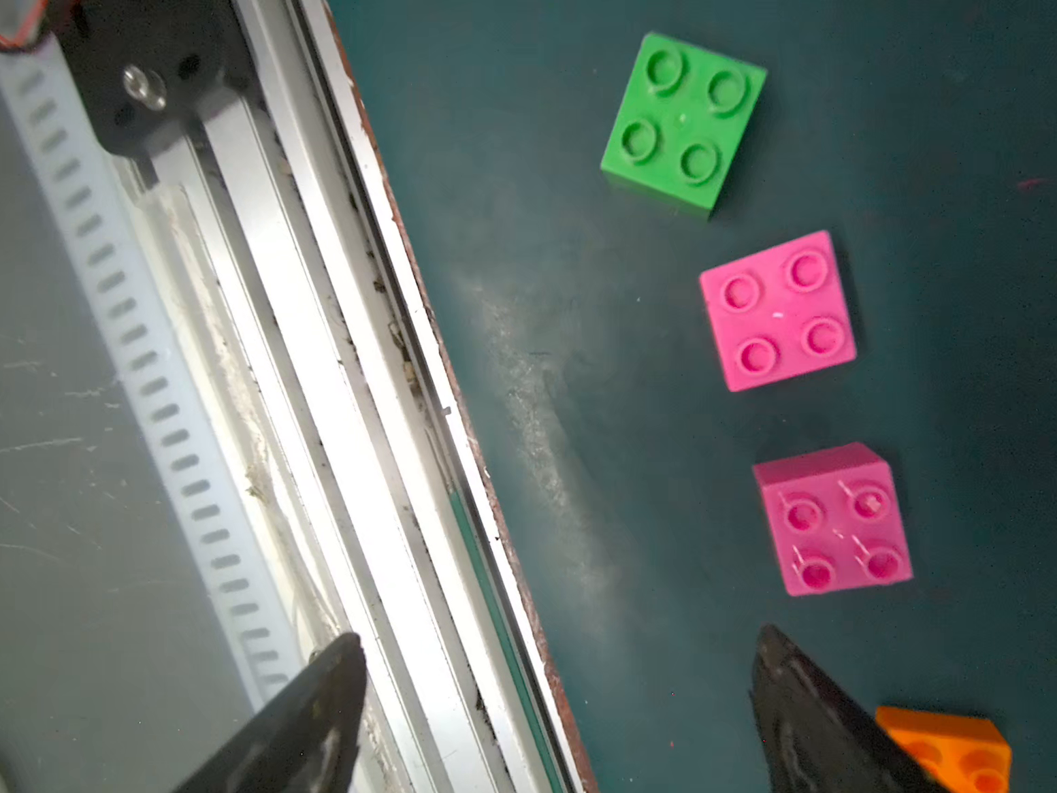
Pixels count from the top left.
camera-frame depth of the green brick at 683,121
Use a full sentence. The range from the camera to the green brick at 683,121 is 11.7 cm.
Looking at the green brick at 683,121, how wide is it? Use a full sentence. The breadth of the green brick at 683,121 is about 3.2 cm.
